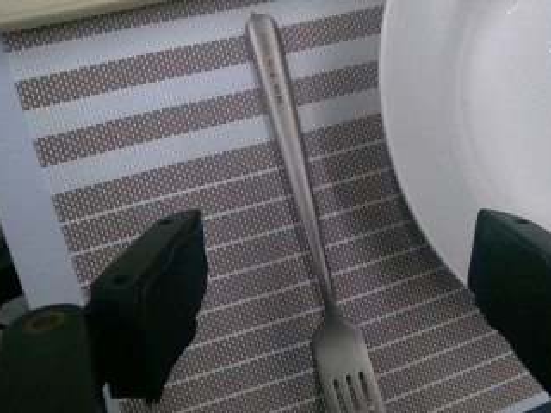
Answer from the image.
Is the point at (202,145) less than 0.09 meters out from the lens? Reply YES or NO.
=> NO
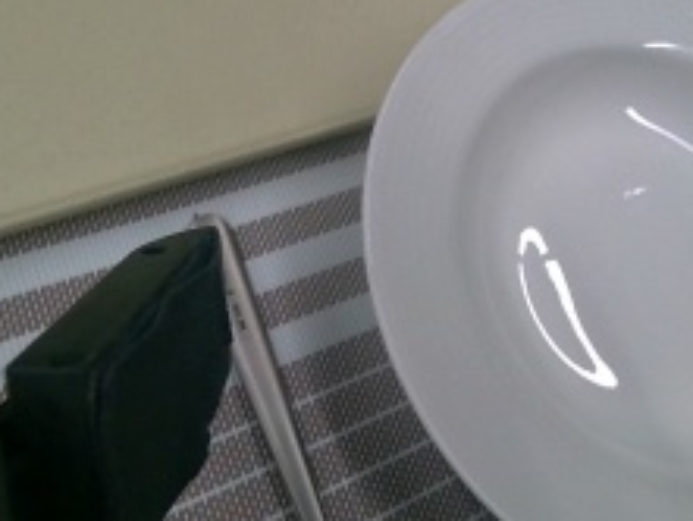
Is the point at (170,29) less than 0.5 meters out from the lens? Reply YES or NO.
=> YES
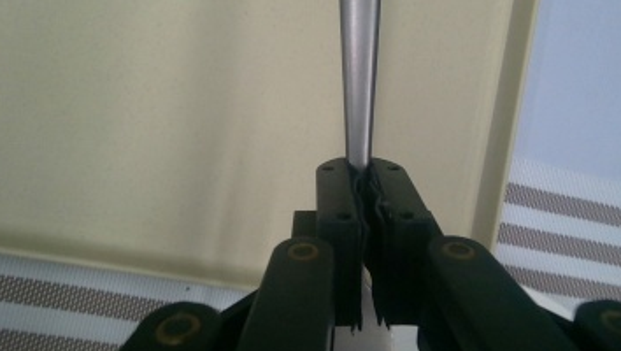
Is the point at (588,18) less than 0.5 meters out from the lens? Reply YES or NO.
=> YES
